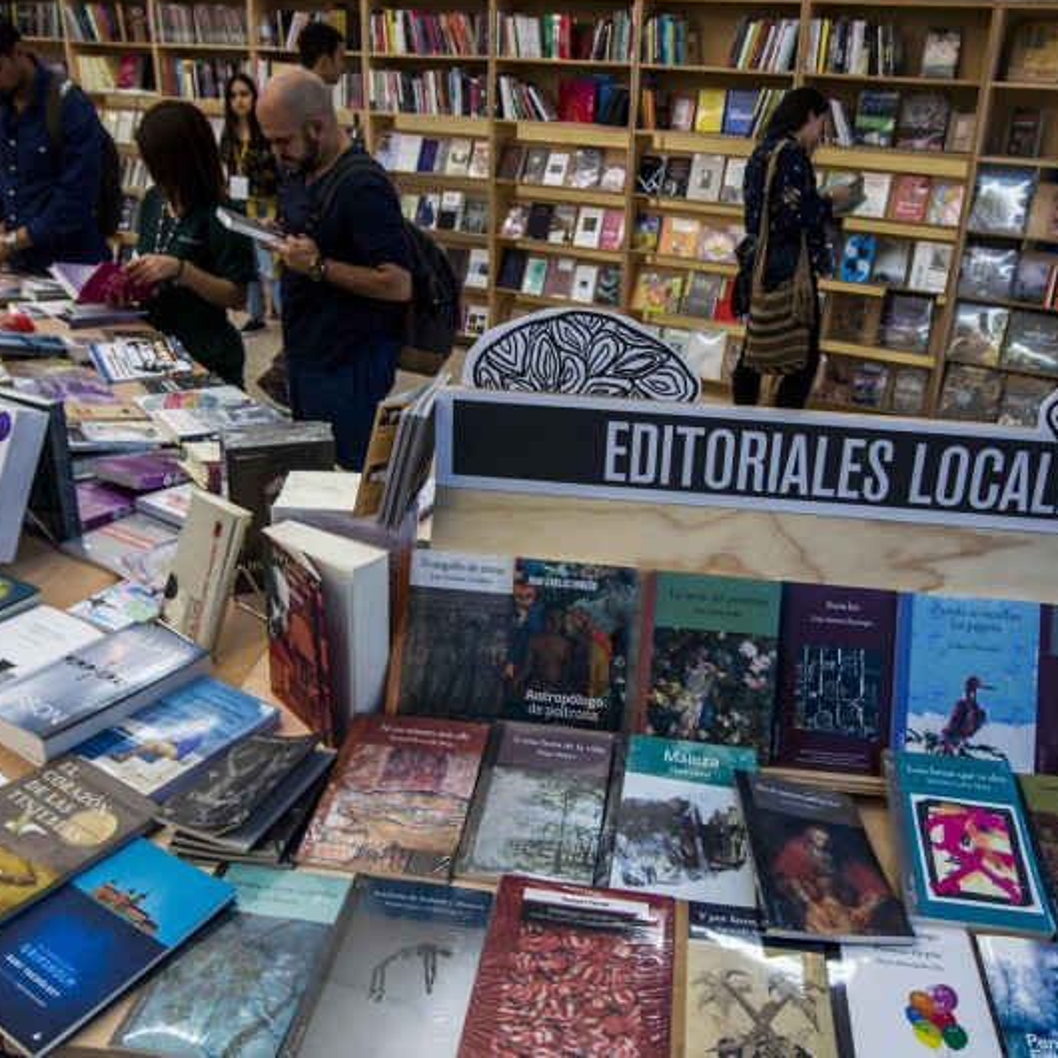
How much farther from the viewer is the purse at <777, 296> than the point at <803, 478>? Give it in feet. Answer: 7.0
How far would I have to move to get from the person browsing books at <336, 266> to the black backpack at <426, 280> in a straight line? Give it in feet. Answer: 1.1
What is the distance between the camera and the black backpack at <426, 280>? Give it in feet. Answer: 9.9
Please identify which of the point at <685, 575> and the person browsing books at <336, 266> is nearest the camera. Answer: point at <685, 575>
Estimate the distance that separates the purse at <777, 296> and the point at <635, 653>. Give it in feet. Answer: 7.8
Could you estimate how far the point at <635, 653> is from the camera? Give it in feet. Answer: 5.5
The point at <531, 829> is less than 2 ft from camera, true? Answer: nope
